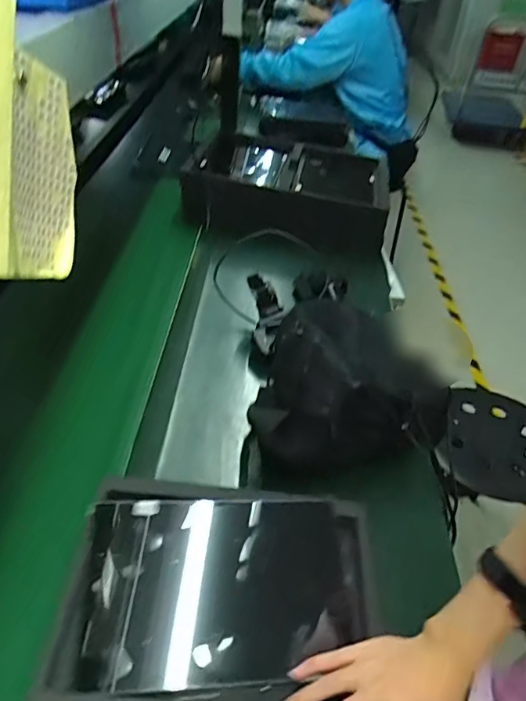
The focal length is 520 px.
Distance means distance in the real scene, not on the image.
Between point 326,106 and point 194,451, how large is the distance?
237.6 cm

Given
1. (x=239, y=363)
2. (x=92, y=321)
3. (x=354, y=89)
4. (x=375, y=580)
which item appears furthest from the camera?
(x=354, y=89)

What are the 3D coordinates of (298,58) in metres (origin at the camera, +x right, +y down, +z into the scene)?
(0.156, -1.279, 2.261)

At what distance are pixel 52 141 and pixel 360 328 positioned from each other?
491 mm

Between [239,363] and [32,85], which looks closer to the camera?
[32,85]

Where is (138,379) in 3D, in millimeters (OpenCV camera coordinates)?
(-250, 58, 1042)

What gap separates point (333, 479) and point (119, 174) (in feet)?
4.189

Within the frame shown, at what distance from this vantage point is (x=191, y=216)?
1.118 m

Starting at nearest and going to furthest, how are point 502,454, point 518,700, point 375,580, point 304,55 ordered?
point 518,700 < point 375,580 < point 502,454 < point 304,55

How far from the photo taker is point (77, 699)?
1.368ft

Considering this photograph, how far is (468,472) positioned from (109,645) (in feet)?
2.382

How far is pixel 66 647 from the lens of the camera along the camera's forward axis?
17.87 inches

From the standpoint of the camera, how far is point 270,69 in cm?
227.7

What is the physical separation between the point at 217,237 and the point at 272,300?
0.311 meters

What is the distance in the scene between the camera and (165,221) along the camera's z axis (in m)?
1.109

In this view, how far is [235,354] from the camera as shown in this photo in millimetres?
868

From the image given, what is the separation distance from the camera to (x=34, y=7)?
1.237 feet

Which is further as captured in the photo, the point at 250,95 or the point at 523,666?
the point at 250,95

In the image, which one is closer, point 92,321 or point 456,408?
point 92,321

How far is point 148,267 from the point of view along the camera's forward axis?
1.050 meters

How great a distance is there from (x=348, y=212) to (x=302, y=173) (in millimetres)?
258

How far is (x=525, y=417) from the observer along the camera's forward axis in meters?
1.177

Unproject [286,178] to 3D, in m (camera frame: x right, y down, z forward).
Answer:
(0.059, -0.426, 1.283)
